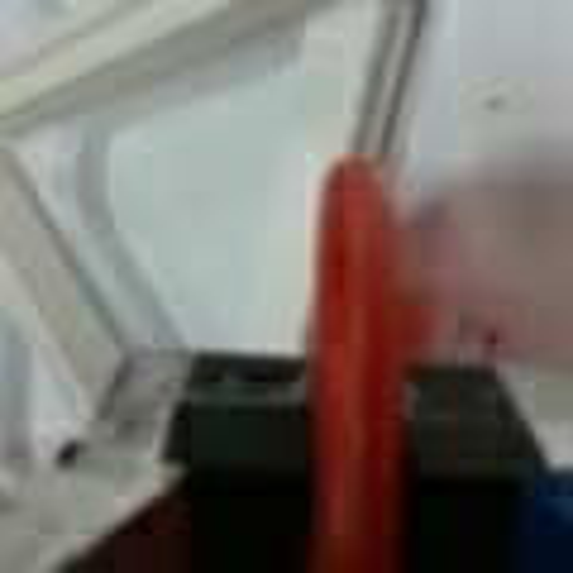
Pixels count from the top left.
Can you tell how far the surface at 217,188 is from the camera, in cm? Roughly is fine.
Around 11 cm.
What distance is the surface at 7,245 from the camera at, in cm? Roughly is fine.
Around 13 cm.
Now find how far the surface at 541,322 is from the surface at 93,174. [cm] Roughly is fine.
Around 8 cm.
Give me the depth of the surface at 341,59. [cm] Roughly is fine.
Around 8 cm.
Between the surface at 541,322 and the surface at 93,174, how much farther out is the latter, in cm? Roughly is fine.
Around 4 cm.
